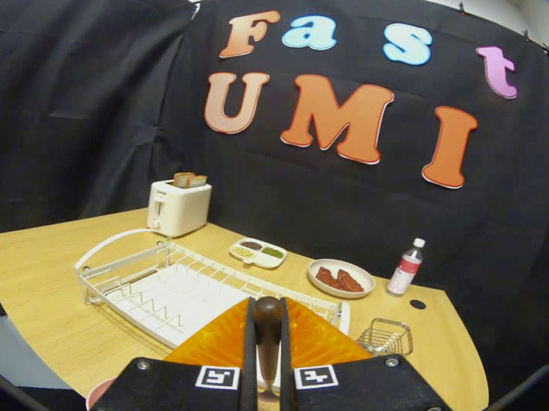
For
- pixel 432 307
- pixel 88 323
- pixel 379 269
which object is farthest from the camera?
pixel 379 269

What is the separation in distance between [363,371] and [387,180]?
0.75m

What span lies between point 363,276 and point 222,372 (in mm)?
655

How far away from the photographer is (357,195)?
762 mm

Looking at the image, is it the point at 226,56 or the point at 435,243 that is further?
the point at 226,56

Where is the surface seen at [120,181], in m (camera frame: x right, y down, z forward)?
(-0.639, -0.111, 0.918)

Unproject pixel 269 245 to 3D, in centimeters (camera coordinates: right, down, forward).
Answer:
(-1.3, 13.6, 74.5)

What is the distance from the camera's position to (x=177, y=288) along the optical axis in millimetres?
422

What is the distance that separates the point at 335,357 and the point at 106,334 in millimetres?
339

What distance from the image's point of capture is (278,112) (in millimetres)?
816

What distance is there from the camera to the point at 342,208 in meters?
0.78

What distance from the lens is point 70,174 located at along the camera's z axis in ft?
2.40

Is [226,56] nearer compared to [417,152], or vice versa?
[417,152]

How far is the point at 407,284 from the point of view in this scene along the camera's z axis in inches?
22.31

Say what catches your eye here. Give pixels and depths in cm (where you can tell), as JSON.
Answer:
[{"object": "bottle", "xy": [406, 267], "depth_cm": 56.4}, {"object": "white toaster", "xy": [178, 206], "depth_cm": 61.2}, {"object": "white wire dish rack", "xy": [166, 286]}, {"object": "small wire basket", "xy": [387, 336]}, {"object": "spoon", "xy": [268, 344], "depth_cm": 11.6}, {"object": "small divided sauce dish", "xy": [258, 252], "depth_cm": 67.3}]

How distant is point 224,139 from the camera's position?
35.67 inches

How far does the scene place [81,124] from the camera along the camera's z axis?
2.301ft

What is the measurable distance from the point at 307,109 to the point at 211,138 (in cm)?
38.7
